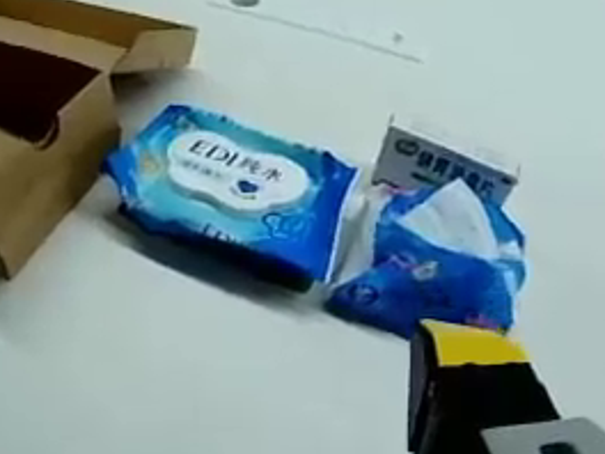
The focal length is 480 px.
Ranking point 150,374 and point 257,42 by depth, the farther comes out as point 257,42.
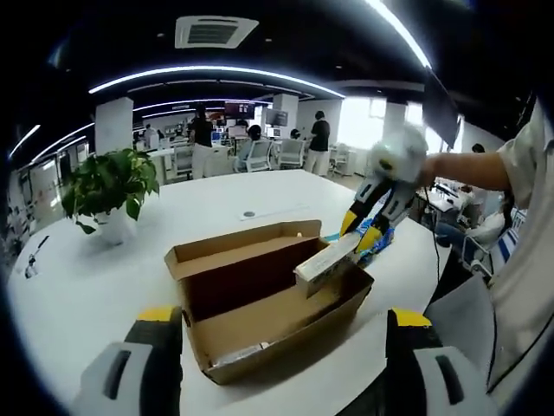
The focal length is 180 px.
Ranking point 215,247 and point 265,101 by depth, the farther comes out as point 265,101.
